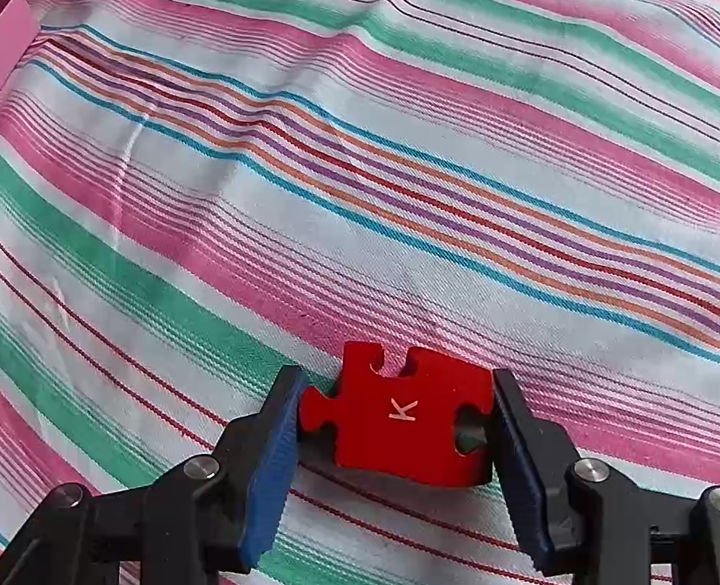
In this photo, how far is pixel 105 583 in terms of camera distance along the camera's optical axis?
0.063 metres

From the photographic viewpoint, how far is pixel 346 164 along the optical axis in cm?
14.7

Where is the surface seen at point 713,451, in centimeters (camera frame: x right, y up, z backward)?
(10.5, -5.1, -10.6)

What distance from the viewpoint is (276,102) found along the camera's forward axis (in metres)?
0.155

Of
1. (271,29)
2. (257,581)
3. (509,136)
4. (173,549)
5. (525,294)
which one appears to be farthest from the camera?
(271,29)

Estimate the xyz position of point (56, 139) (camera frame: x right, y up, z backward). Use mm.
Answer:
(-126, 59, -156)

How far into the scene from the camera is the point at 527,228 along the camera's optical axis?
13.7 centimetres

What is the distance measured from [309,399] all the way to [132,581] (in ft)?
0.249

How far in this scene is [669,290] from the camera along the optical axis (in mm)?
126

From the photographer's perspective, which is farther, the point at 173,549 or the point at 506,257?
the point at 506,257

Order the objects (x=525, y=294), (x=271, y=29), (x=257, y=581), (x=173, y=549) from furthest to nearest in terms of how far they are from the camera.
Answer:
(x=271, y=29) > (x=525, y=294) > (x=257, y=581) > (x=173, y=549)

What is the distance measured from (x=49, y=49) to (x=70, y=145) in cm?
7.1

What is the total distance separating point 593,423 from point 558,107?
0.114 meters

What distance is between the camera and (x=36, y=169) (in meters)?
0.149

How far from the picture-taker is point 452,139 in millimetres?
150

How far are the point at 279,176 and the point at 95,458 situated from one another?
104mm

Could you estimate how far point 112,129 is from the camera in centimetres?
15.7

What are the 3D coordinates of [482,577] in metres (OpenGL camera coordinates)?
(0.029, -0.072, -0.099)

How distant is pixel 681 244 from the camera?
0.431ft

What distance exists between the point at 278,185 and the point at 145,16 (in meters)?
0.135

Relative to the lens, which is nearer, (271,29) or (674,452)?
(674,452)

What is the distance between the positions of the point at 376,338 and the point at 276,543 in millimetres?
61

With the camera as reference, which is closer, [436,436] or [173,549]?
[173,549]
